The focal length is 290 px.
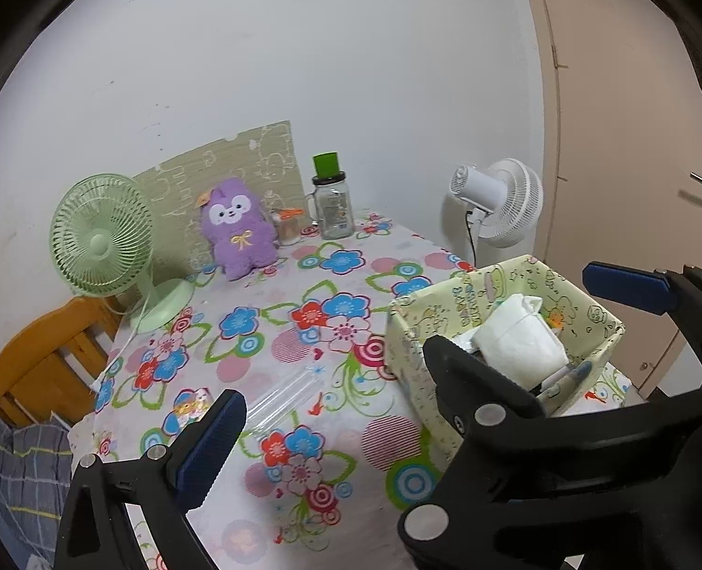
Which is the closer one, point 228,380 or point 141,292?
point 228,380

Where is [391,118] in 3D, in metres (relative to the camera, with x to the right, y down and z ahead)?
(0.109, -0.470, 0.697)

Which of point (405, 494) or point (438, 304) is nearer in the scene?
point (405, 494)

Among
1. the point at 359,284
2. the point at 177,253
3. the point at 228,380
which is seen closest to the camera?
the point at 228,380

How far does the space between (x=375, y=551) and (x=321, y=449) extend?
0.117m

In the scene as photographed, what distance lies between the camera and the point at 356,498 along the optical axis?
201 millimetres

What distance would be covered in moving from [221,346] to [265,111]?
1.733ft

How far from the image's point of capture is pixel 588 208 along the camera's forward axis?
844mm

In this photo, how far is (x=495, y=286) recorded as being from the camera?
11.65 inches

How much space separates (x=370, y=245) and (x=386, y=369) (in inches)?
12.58

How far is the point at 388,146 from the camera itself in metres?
0.736

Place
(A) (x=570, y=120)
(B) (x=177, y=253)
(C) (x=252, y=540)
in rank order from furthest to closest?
(A) (x=570, y=120)
(B) (x=177, y=253)
(C) (x=252, y=540)

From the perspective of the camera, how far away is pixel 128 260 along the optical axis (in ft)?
1.238

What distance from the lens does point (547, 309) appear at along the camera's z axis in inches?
10.91

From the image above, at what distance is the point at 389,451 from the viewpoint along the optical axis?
0.237 meters

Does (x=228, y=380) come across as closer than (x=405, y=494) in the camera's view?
No

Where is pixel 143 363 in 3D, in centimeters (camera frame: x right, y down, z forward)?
(-37.1, 12.8, 39.3)

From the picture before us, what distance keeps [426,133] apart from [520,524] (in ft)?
2.982

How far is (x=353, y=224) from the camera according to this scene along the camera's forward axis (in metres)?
0.640

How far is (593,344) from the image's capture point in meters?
0.214

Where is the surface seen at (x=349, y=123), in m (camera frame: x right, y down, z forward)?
(-0.008, -0.423, 0.662)

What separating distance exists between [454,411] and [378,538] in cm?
20.1

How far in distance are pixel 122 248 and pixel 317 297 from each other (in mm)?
354
